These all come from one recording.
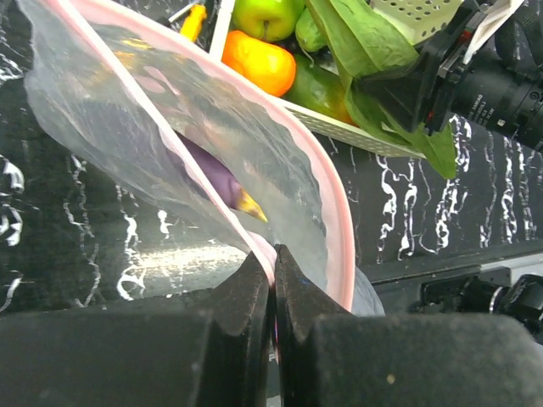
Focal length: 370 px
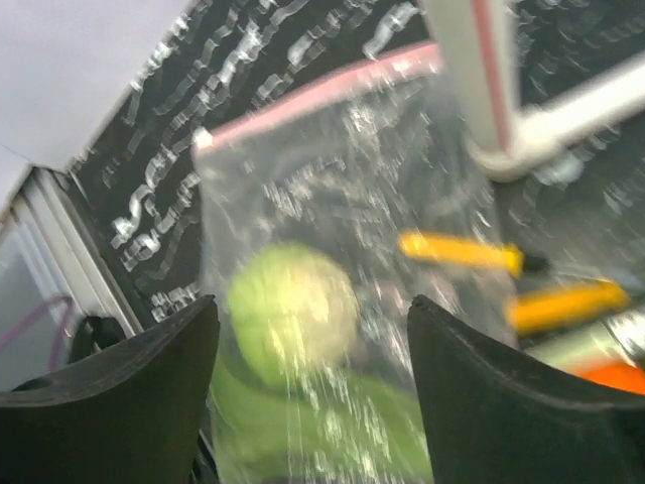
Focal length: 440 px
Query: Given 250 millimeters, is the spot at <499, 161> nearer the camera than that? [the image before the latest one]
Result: No
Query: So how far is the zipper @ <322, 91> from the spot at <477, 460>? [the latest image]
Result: 343 millimeters
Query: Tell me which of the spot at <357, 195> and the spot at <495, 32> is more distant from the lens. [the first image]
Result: The spot at <357, 195>
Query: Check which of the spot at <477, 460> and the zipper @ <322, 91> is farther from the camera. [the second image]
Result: The zipper @ <322, 91>
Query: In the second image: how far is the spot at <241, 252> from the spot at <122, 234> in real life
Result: 160 millimeters
